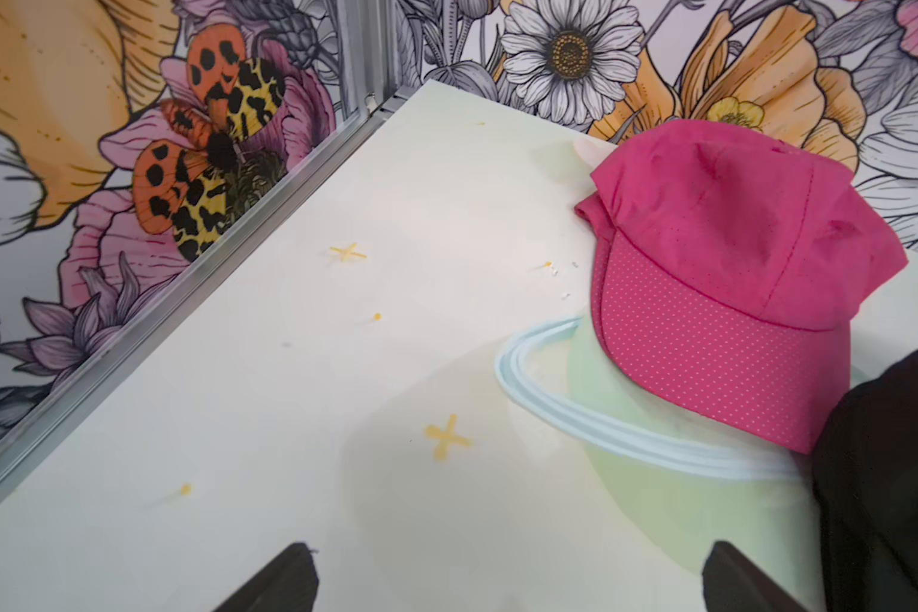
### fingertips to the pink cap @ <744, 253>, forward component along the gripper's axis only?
It's 17.3 centimetres.

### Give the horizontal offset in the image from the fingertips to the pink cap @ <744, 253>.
It's 13.7 centimetres to the right.

